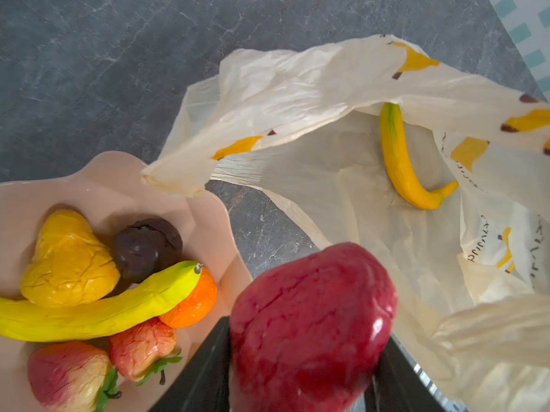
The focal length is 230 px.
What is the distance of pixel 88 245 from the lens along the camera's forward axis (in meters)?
0.237

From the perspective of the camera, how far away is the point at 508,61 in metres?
0.398

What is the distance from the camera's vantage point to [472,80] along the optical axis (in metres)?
0.113

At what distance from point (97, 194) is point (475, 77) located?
32.0 cm

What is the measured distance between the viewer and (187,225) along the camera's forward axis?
0.277m

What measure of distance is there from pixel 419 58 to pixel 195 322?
0.958 feet

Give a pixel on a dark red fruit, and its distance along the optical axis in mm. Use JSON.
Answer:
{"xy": [312, 320], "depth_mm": 70}

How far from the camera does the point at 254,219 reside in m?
0.313

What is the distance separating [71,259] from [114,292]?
0.065 metres

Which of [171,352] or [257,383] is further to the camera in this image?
[171,352]

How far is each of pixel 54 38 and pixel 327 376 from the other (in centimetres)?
39.9

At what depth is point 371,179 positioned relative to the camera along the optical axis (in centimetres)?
34.2

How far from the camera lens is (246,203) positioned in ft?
1.022

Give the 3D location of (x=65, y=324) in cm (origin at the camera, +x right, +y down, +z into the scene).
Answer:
(-19.0, 10.1, 23.7)

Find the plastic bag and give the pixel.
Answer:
(339, 199)

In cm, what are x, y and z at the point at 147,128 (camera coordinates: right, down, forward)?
(-15.1, -8.8, 29.3)

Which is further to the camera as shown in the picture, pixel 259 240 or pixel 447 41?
pixel 447 41

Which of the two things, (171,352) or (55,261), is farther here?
(171,352)

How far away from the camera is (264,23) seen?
31.7cm

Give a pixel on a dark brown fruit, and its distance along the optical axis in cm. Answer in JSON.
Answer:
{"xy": [146, 247], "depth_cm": 23.6}
